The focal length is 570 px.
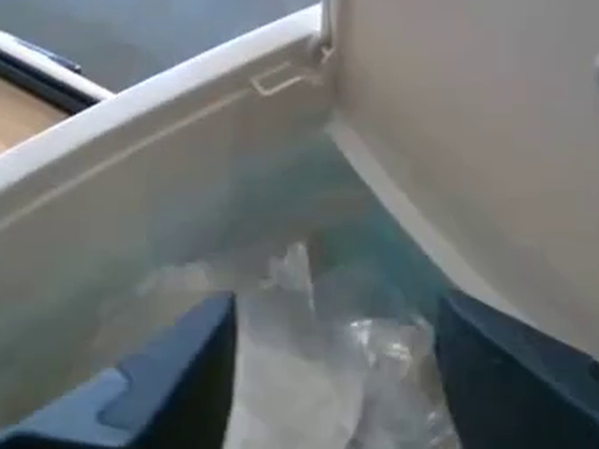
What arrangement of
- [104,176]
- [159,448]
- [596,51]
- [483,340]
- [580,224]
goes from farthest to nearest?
1. [104,176]
2. [580,224]
3. [596,51]
4. [483,340]
5. [159,448]

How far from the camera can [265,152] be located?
193 mm

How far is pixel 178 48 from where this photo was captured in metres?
1.672

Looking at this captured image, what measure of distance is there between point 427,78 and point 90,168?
0.305 ft

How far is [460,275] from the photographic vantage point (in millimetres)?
180

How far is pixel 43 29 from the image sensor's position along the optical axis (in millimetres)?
1672

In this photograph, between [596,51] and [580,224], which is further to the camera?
[580,224]

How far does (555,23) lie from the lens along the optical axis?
0.110 m

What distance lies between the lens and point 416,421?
20.7cm

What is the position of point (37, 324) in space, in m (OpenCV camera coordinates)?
(-0.084, 0.032, 0.182)

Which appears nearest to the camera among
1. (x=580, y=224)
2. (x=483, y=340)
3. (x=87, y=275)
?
(x=483, y=340)

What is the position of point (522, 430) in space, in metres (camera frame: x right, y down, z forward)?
(0.029, 0.027, 0.075)

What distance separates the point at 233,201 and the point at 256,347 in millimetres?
58

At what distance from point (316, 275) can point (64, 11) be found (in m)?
1.773

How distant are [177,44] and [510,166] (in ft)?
5.488

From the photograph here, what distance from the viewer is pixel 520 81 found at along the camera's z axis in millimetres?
125

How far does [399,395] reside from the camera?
8.39 inches

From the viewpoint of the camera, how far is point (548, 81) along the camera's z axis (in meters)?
0.119

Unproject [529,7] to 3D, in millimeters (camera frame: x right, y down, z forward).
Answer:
(45, -43, 113)

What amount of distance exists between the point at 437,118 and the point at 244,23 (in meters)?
1.694

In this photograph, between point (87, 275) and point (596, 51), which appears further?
point (87, 275)

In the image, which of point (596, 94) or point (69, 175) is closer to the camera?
point (596, 94)

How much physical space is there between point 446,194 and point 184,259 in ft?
0.342
